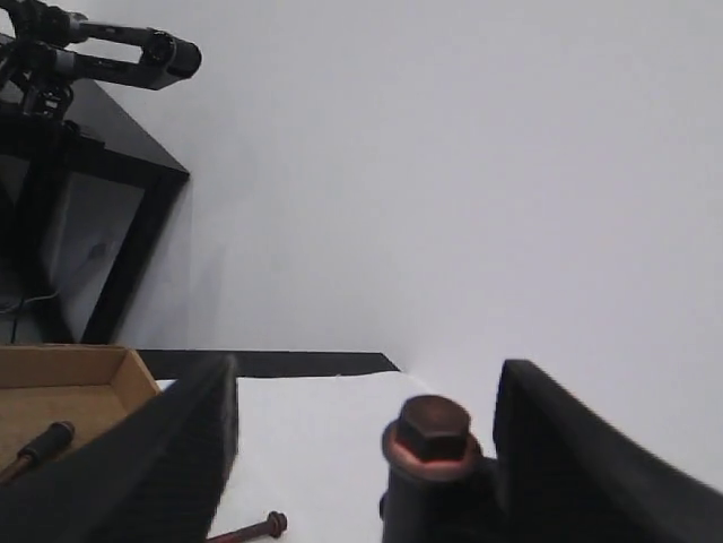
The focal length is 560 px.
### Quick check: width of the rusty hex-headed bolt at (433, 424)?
Maybe 1.4 cm.

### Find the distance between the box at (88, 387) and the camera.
It's roughly 51.6 cm from the lens.

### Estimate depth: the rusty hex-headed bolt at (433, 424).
The depth is 11.2 cm.

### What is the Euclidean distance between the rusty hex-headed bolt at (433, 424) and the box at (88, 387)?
I'd say 49.2 cm.

